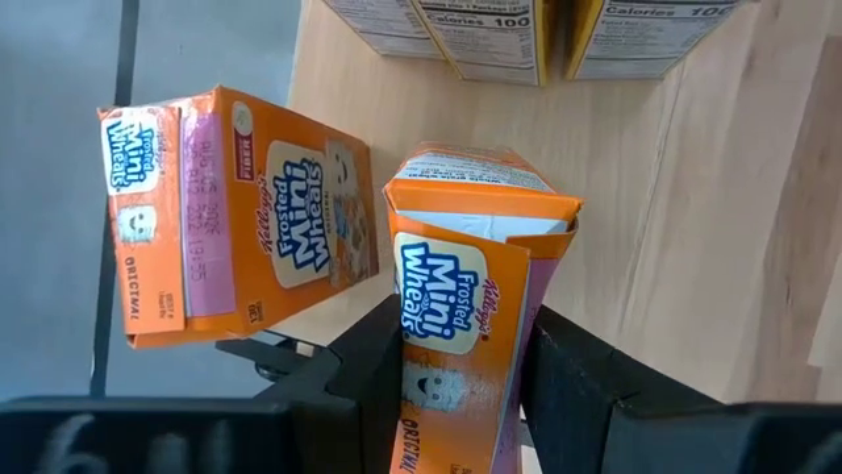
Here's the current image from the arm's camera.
### the orange-red cardboard mini cereal box at 241,204, width
[centimeters] Leave out the unit.
6.9

